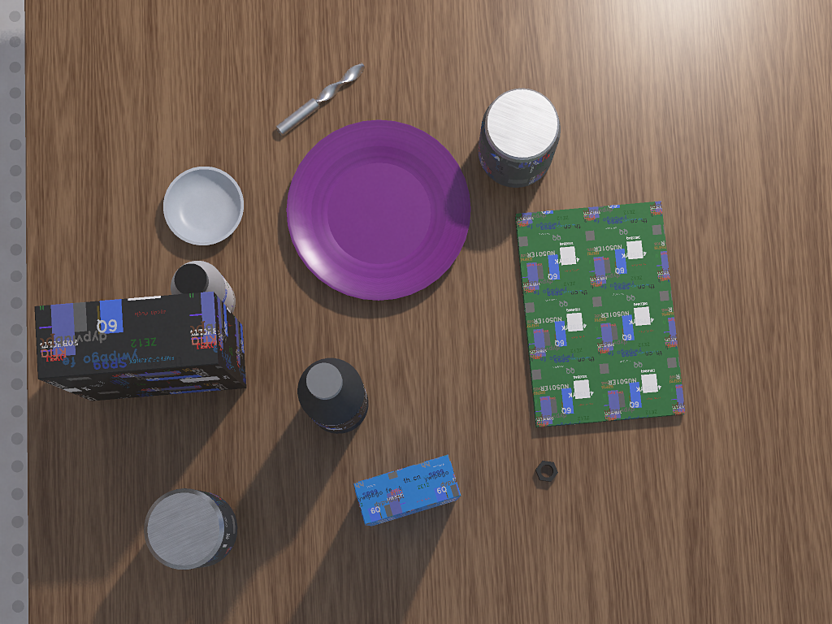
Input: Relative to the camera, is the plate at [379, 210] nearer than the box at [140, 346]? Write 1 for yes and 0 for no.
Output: 0
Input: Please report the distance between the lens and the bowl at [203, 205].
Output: It's roughly 5.1 feet from the lens.
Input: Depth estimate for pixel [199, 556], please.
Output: It's roughly 4.6 feet from the lens.
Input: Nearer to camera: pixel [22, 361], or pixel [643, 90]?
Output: That would be pixel [643, 90].
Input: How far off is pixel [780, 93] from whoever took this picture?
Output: About 5.2 feet.
